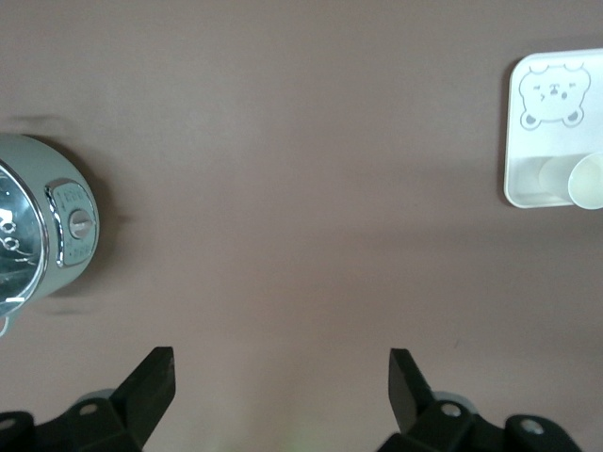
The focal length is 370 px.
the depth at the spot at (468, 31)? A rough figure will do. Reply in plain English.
The camera sees the spot at (468, 31) at a depth of 0.52 m.
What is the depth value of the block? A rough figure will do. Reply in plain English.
I'd need a view that shows the block, and this one doesn't.
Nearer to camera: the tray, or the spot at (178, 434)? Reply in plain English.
Between the tray and the spot at (178, 434), the one that comes first in depth is the tray.
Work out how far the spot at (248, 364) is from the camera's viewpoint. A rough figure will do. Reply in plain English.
The depth of the spot at (248, 364) is 0.64 m.
